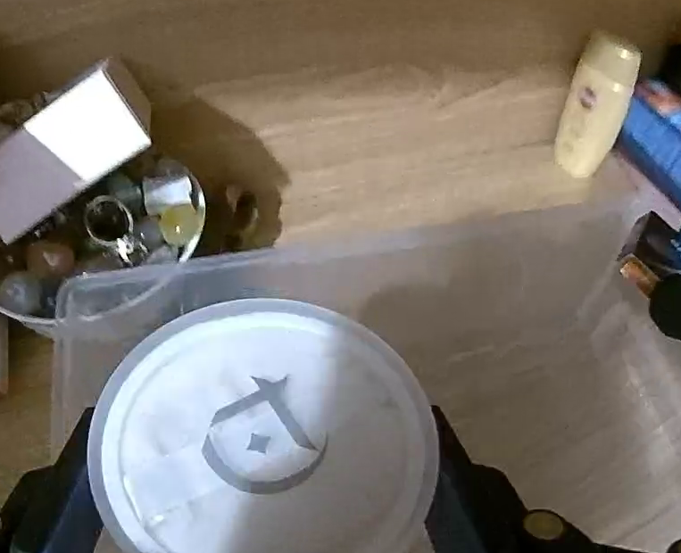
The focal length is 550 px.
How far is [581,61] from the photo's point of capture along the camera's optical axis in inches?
12.37

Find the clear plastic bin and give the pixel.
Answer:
[578, 326]

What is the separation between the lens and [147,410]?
9.1 centimetres

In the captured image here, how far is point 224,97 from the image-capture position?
0.855 ft

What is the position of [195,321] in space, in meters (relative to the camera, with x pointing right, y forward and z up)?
(-0.028, 0.104, -0.009)

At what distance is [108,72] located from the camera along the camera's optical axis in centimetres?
16.9

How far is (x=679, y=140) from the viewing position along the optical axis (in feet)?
0.96

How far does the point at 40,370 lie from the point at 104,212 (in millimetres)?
85

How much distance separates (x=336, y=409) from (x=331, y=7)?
216 mm

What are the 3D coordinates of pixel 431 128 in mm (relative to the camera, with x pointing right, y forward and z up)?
(58, 328, 91)

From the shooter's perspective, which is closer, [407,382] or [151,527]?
[151,527]

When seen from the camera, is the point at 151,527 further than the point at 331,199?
No

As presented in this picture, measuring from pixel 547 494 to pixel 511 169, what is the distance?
0.22 m

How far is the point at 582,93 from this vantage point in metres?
0.32

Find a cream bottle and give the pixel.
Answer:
(596,103)

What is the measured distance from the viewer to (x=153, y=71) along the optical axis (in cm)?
23.4

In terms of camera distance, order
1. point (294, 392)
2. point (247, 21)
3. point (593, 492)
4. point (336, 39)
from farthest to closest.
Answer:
point (336, 39)
point (247, 21)
point (593, 492)
point (294, 392)

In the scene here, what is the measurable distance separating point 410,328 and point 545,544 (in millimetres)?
171

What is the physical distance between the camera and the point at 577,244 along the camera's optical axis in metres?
0.23

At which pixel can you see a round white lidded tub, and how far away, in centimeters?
(261, 456), 8.9 centimeters
